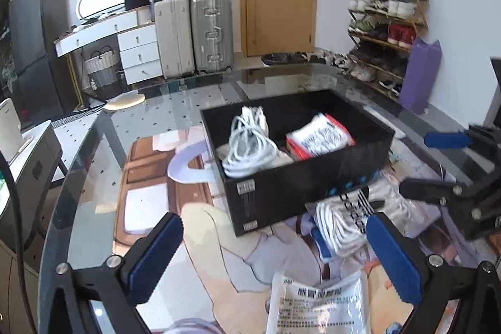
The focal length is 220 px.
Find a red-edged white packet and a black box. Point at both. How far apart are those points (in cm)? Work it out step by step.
Red-edged white packet: pixel (320, 136), depth ≈ 23.1 cm
Black box: pixel (295, 184), depth ≈ 17.8 cm
Offset in the image plane ≈ 5.3 cm
Depth offset = 23.1 - 17.8 = 5.3 cm
Straight-line distance = sqrt(offset in the image plane^2 + depth offset^2) = sqrt(5.3^2 + 5.3^2) = 7.5 cm
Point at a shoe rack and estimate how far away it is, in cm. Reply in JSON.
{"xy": [384, 28], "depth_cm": 139.5}
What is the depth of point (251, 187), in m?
0.157
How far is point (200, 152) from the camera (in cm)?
28.8
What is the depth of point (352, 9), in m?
1.464
